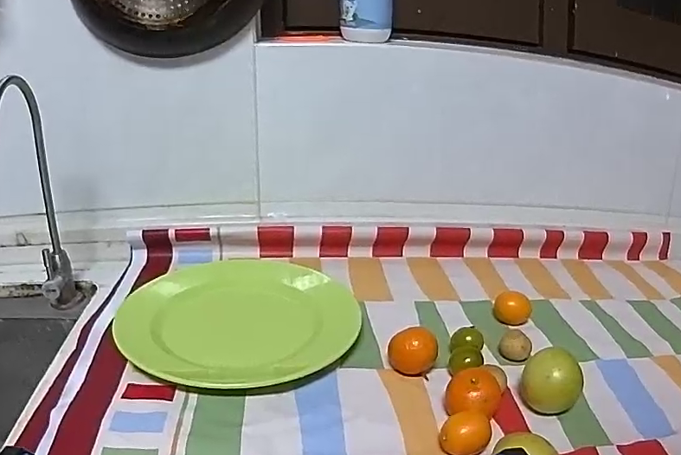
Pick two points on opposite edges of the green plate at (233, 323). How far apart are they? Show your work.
True size ~ 21.9 cm
Edges: (113, 325), (361, 325)
Size in the image = 361 - 113 = 248 px
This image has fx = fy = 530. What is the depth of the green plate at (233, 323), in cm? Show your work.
Depth = focal length * true size / size in the image = 530 * 21.9 / 248 = 46.8 cm
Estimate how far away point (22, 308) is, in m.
0.57
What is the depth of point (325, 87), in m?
0.56
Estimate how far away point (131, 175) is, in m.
0.61
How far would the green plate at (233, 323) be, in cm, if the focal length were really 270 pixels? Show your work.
Depth = focal length * true size / size in the image = 270 * 21.9 / 248 = 23.8 cm
